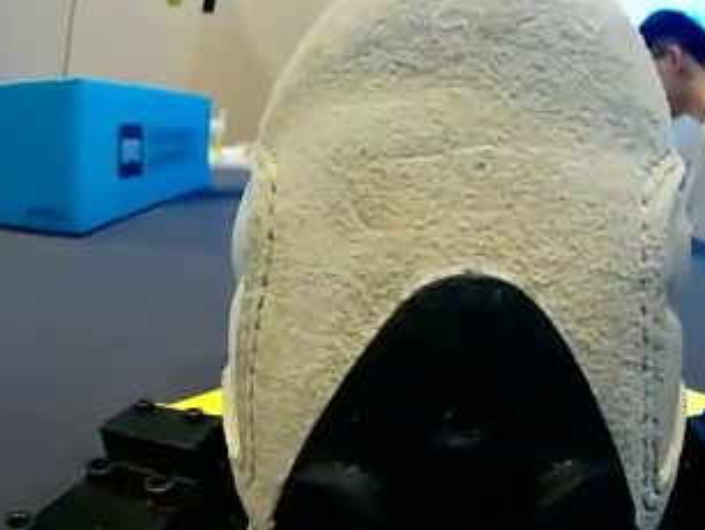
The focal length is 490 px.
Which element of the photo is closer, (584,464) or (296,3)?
(584,464)

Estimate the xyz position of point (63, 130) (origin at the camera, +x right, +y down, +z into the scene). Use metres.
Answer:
(-0.266, -0.105, 0.371)

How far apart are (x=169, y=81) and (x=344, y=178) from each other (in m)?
2.76

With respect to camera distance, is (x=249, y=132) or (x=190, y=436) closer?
(x=190, y=436)

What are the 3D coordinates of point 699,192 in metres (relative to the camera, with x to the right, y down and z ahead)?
(0.690, -0.129, 0.792)

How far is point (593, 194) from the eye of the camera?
0.06 m

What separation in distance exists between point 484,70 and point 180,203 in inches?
23.00

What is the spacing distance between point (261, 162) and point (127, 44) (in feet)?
8.91

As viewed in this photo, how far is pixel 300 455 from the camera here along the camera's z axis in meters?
0.06

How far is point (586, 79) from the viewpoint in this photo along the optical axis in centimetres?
5.6

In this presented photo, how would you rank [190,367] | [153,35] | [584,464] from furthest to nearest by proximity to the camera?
1. [153,35]
2. [190,367]
3. [584,464]

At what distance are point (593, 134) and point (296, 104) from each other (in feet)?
0.14

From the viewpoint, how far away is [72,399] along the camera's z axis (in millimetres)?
166

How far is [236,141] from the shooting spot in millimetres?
2506

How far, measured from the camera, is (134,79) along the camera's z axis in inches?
91.62

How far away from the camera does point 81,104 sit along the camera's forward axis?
14.66 inches

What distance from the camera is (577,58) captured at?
56mm

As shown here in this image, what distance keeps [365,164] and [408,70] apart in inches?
0.54

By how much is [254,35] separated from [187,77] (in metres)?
0.45

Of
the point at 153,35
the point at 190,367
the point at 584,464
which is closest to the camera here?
the point at 584,464

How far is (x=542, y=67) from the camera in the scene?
0.184 feet

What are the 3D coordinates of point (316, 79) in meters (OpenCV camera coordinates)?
(-0.006, -0.025, 0.064)
